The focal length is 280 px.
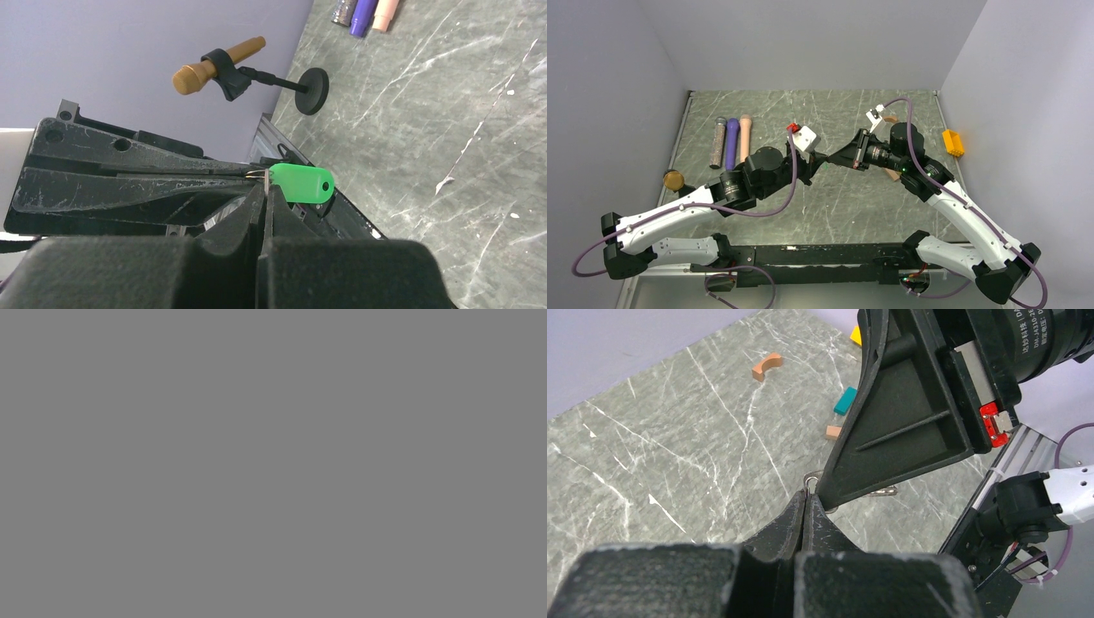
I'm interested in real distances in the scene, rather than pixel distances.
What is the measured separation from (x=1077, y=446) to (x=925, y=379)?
26.12 inches

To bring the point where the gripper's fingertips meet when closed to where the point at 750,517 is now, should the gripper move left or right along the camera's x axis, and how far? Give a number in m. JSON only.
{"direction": "left", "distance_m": 0.112}

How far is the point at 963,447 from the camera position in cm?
13.3

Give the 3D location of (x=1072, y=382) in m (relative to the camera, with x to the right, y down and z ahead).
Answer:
(0.474, -0.156, 0.517)

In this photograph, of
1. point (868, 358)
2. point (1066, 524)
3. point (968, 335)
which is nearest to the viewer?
point (968, 335)

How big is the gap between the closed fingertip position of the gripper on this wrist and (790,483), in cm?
36.2

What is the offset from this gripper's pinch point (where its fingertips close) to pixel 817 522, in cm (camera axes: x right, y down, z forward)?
(0.5, 0.3, -5.1)

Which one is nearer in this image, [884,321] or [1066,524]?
[884,321]

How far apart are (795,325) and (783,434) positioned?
1.177 ft

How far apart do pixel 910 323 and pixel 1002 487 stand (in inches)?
14.58

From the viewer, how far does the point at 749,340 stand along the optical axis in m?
0.69

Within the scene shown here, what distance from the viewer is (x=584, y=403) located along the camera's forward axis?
55.9cm

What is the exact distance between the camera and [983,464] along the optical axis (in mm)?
566

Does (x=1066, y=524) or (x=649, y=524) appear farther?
(x=649, y=524)

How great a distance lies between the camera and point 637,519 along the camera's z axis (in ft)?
1.49

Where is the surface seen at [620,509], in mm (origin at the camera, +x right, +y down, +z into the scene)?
(-332, 75, 458)

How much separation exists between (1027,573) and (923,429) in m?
0.47

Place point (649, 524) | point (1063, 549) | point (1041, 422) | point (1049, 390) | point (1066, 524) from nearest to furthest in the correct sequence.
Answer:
1. point (1066, 524)
2. point (649, 524)
3. point (1063, 549)
4. point (1049, 390)
5. point (1041, 422)

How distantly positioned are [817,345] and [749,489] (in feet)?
1.40

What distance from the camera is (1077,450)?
0.58 metres

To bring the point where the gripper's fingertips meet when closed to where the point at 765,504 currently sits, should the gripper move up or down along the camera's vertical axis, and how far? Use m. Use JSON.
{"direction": "down", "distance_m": 0.052}

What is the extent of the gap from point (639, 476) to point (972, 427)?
0.53m

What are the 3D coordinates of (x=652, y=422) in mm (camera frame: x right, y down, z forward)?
(-333, -86, 550)

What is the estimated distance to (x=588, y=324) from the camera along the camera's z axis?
497 millimetres

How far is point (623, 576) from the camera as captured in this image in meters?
0.03

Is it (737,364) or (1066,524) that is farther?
(737,364)

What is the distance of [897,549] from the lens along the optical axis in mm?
463
